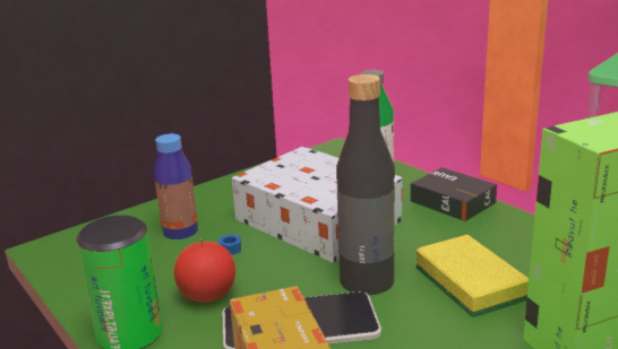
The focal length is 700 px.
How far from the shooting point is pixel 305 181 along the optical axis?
0.87m

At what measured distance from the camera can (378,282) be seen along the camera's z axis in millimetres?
744

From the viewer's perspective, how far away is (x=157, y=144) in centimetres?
83.7

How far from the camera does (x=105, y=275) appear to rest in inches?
24.90

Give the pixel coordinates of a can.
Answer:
[120,282]

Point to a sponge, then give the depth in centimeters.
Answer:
(472, 276), 72.7 centimeters

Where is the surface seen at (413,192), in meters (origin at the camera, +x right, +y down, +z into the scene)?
(0.139, 0.024, 0.936)

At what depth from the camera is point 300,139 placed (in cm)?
283.8

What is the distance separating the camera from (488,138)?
236.3 centimetres

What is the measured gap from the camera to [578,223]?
1.863 feet

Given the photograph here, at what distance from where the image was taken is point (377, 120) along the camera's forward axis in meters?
0.69

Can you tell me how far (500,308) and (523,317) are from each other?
0.079ft

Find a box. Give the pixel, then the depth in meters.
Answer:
[297, 200], 0.824 meters

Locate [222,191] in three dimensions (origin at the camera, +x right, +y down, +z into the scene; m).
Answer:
(-0.125, 0.024, 1.002)
